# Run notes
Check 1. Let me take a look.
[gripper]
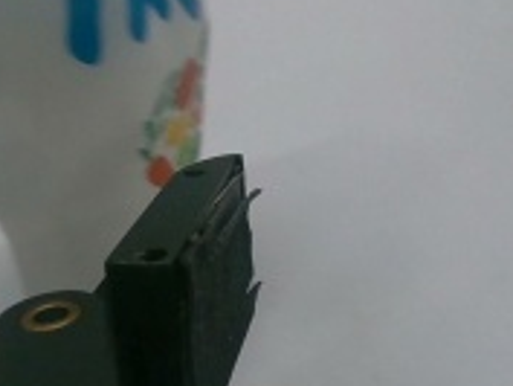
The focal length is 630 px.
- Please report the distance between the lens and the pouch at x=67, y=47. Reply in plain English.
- The pouch at x=67, y=47 sits 128 millimeters from the camera.
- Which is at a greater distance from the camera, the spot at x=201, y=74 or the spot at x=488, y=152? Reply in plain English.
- Given the spot at x=201, y=74 and the spot at x=488, y=152, the farther one from the lens is the spot at x=488, y=152.
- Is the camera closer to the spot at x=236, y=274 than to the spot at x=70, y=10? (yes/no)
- yes
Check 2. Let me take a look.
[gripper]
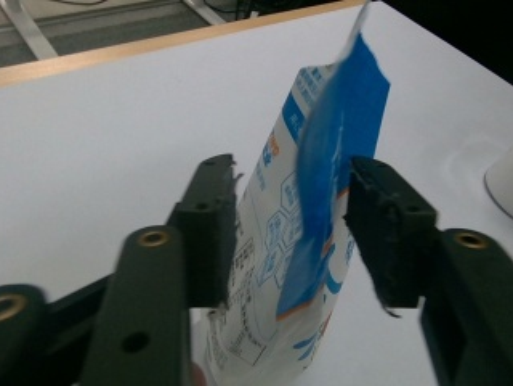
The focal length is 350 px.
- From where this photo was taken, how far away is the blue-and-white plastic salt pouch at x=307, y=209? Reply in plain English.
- The blue-and-white plastic salt pouch at x=307, y=209 sits 98 millimeters from the camera.
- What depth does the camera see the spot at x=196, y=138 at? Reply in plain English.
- The distance from the camera to the spot at x=196, y=138 is 299 millimeters.
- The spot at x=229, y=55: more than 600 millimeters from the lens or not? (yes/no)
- no
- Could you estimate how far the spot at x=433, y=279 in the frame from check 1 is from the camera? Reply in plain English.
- Judging by eye, the spot at x=433, y=279 in the frame from check 1 is 210 millimeters from the camera.
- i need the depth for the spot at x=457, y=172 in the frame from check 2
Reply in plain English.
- Judging by eye, the spot at x=457, y=172 in the frame from check 2 is 341 millimeters from the camera.
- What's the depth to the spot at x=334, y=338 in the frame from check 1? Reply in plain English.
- Relative to the camera, the spot at x=334, y=338 in the frame from check 1 sits at a depth of 194 millimeters.
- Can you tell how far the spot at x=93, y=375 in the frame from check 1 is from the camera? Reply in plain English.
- The spot at x=93, y=375 in the frame from check 1 is at a depth of 67 millimeters.
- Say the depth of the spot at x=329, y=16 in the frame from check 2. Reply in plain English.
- The z-distance from the camera to the spot at x=329, y=16 in the frame from check 2 is 494 millimeters.
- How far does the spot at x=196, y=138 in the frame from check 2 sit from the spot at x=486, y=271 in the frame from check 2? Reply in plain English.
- As the crow flies, the spot at x=486, y=271 in the frame from check 2 to the spot at x=196, y=138 in the frame from check 2 is 261 millimeters.
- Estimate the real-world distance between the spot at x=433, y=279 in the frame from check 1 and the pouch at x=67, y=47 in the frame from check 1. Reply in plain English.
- The spot at x=433, y=279 in the frame from check 1 and the pouch at x=67, y=47 in the frame from check 1 sit about 138 millimeters from each other.
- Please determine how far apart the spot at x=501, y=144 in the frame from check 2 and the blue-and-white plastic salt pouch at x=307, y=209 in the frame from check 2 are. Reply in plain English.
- The direct distance between the spot at x=501, y=144 in the frame from check 2 and the blue-and-white plastic salt pouch at x=307, y=209 in the frame from check 2 works out to 399 millimeters.
